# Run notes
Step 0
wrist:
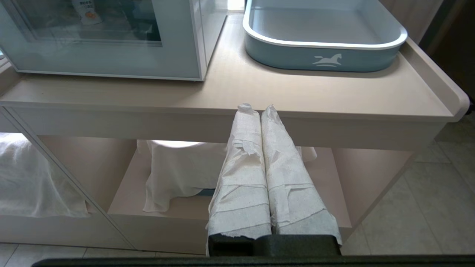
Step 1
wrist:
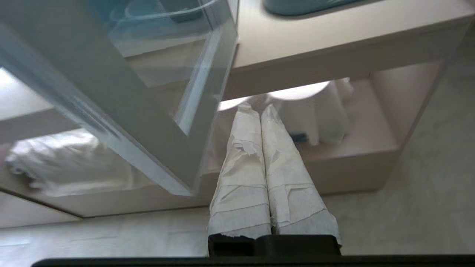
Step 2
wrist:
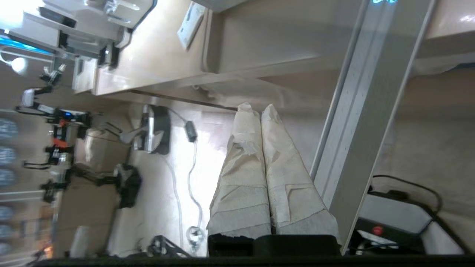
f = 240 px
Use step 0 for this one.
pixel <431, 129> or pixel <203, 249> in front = pixel <431, 129>
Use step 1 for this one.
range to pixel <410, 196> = 1092mm
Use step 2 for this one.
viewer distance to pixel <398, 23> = 253mm
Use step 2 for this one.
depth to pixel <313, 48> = 334mm
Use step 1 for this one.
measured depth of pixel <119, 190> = 1103mm
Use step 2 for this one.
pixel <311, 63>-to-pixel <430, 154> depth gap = 584mm
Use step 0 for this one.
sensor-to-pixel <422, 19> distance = 954mm
